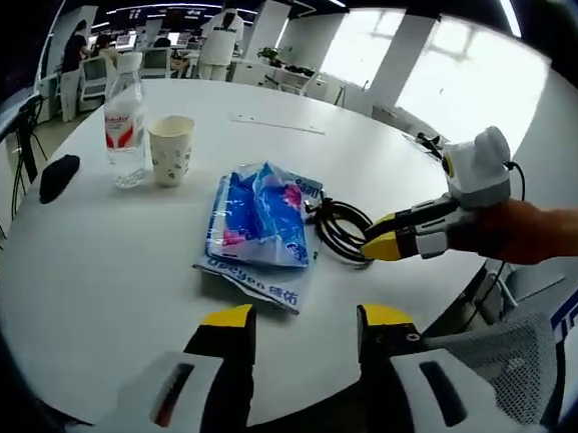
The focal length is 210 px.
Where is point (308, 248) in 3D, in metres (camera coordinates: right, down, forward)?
(0.022, 0.037, 0.243)

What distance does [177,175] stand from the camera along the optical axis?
252mm

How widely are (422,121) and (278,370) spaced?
2.98 m

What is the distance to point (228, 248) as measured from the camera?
0.615 feet

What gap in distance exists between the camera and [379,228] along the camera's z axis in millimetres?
248

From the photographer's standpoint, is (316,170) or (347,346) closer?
(347,346)

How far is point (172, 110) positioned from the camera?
18.03 inches

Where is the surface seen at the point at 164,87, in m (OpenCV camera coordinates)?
(-0.511, -0.508, 0.620)

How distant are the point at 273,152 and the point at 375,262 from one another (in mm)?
287

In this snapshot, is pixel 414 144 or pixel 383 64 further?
pixel 383 64

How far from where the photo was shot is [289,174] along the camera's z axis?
1.039 ft

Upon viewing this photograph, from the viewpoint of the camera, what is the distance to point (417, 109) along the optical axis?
2.18 meters

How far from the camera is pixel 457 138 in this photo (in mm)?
1763

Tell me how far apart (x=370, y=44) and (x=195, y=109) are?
12.694 feet

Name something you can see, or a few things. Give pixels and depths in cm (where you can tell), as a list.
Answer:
- cable (342, 231)
- packet (261, 216): 21.0 cm
- table (100, 266)

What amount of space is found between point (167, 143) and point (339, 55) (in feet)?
15.16

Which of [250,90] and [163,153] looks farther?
[250,90]

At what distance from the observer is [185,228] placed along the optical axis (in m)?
0.22
